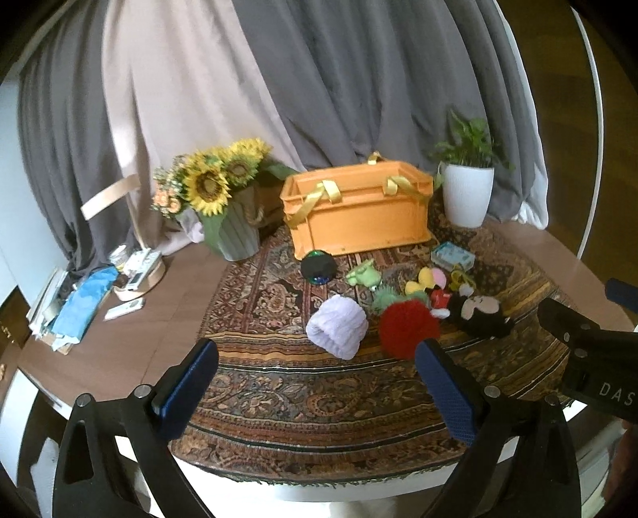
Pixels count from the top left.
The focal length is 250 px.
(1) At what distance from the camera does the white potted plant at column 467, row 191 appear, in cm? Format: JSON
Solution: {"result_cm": 45.7}
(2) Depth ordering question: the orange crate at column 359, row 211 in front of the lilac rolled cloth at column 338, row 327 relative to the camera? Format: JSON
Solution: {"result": false}
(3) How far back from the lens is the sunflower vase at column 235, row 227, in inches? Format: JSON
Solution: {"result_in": 19.8}
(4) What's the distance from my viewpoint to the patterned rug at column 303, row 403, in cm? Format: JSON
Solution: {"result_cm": 25.9}
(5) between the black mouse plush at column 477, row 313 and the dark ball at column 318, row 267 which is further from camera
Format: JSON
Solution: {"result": "dark ball"}
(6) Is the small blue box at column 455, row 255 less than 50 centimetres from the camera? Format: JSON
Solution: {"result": true}
